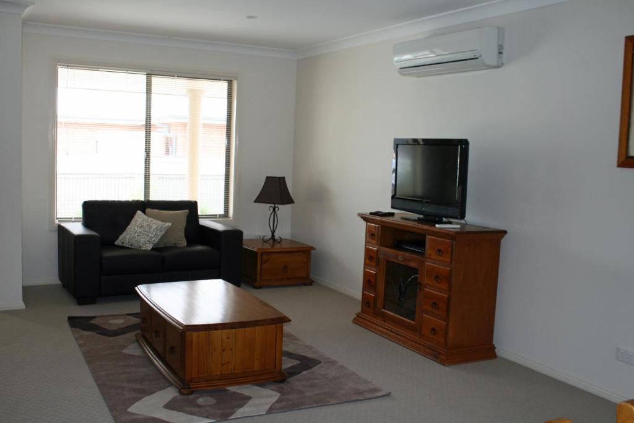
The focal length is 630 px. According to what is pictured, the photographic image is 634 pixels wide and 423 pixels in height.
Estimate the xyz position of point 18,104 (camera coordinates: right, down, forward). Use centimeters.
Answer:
(-241, -86, 509)

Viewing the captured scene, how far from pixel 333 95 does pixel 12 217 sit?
3.25m

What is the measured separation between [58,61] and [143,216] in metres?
1.73

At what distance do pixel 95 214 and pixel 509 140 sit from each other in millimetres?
3877

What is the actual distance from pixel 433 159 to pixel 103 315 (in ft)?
9.58

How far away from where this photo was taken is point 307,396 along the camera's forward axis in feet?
11.9

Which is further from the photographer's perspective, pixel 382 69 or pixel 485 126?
pixel 382 69

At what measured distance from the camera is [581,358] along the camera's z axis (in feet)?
12.9

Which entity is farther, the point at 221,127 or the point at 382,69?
the point at 221,127

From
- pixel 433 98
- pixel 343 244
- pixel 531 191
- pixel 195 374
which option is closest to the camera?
pixel 195 374

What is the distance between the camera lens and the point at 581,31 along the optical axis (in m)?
3.92

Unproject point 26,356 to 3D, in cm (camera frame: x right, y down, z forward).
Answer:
(-190, 95, 412)

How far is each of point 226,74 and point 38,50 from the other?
6.23 feet

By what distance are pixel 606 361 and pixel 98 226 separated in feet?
14.8

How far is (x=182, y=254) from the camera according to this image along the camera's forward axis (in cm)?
579

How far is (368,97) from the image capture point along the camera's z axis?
19.6 feet

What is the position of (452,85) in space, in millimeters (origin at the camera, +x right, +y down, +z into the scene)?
(1063, -987, 4941)

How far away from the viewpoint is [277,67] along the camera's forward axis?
23.5 feet

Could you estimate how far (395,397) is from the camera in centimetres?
368

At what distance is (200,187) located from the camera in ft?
22.9

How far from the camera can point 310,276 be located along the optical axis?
6.83 m

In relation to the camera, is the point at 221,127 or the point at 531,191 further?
the point at 221,127

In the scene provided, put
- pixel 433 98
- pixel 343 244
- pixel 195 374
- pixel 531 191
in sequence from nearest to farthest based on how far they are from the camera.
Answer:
pixel 195 374 → pixel 531 191 → pixel 433 98 → pixel 343 244
